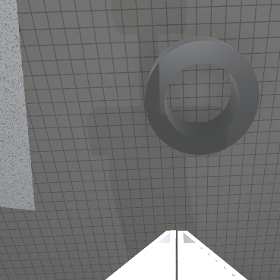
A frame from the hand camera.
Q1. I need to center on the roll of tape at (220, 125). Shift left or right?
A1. right

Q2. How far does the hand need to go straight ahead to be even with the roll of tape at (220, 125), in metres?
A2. 0.222

